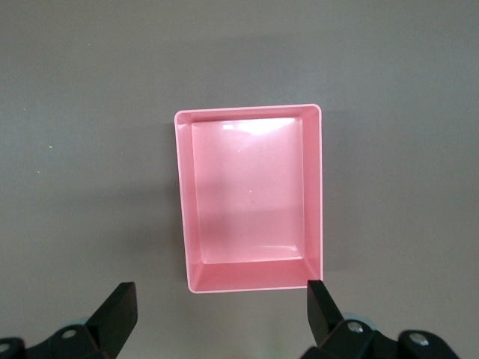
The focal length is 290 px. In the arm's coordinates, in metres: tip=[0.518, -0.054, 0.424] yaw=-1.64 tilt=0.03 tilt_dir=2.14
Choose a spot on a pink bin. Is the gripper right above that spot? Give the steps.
Pink bin: pixel (250, 160)
Going straight down, the gripper lands at: (238, 182)
Error right in the picture: about 0.025 m
Error up in the picture: about 0.044 m
Picture right, in the arm's axes = (cos(yaw), sin(yaw)) = (cos(-1.64), sin(-1.64)) = (-0.069, -0.998)
Picture up, in the arm's axes = (-sin(yaw), cos(yaw)) = (0.998, -0.069)
Move = error right * picture right + error up * picture up = 0.025 * (-0.069, -0.998) + 0.044 * (0.998, -0.069) = (0.042, -0.028) m
Goal = tip + move = (0.518, -0.054) + (0.042, -0.028) = (0.560, -0.082) m
Length of the move = sqrt(0.042^2 + (-0.028)^2) = 0.050 m
Lined up (within 0.02 m)? 0.050 >= 0.02, so no
